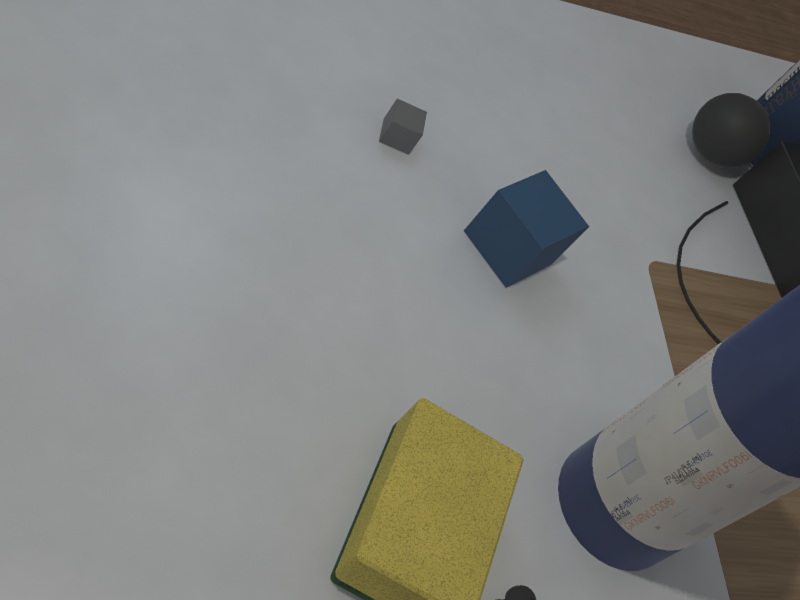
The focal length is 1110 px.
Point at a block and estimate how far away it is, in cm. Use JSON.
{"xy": [403, 126], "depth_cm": 78.5}
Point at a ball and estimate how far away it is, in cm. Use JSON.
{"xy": [731, 130], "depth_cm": 91.4}
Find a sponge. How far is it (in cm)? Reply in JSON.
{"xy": [429, 511], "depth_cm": 61.2}
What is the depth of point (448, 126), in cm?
84.1
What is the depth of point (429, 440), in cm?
63.7
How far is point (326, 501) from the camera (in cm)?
63.4
